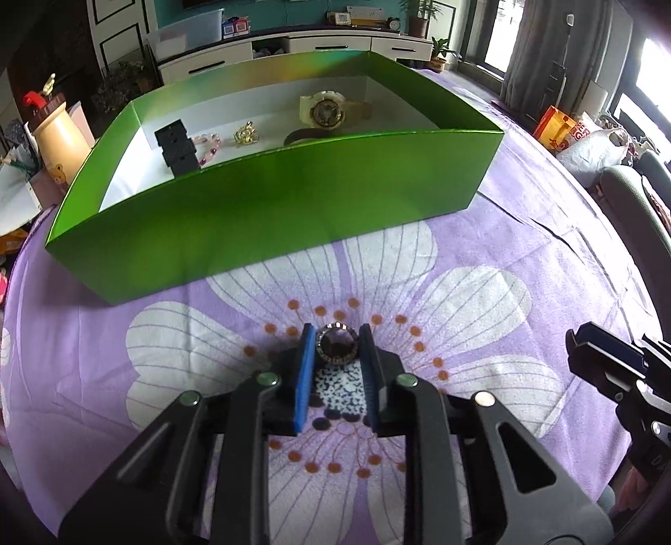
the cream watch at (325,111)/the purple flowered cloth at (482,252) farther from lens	The cream watch
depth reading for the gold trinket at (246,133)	21.4 centimeters
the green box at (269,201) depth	11.4 centimeters
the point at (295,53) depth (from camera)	20.1 centimeters
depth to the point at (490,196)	19.5 centimeters
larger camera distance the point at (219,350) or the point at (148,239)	The point at (219,350)
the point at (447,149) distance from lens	12.0 centimeters
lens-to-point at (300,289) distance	14.5 centimeters
